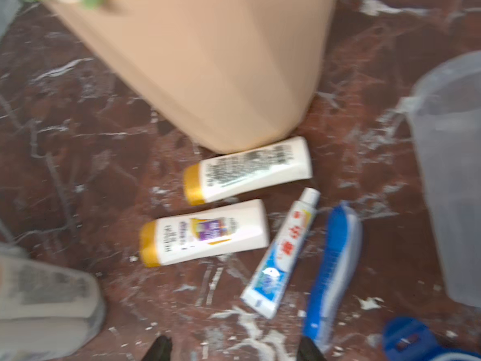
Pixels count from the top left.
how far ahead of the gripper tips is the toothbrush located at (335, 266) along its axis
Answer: The toothbrush located at (335, 266) is 4.1 inches ahead.
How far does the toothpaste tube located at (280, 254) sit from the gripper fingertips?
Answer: 5.5 inches, roughly.
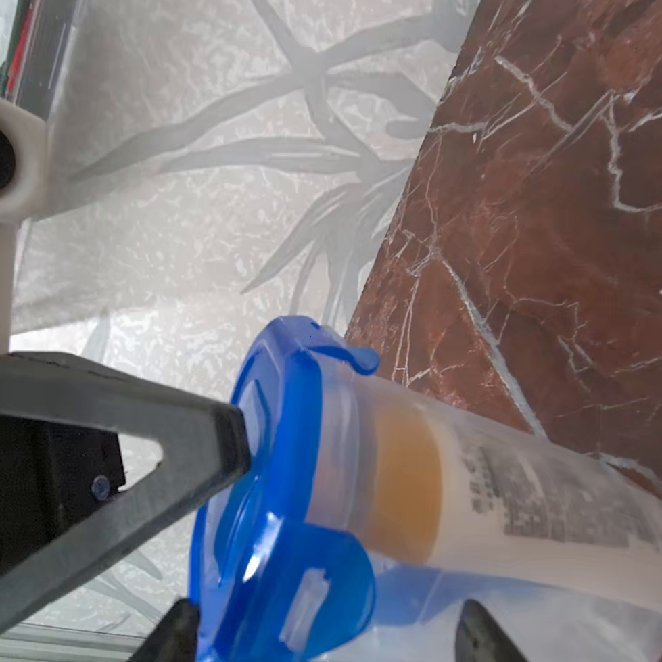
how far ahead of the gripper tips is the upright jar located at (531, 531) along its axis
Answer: The upright jar located at (531, 531) is 1.1 inches ahead.
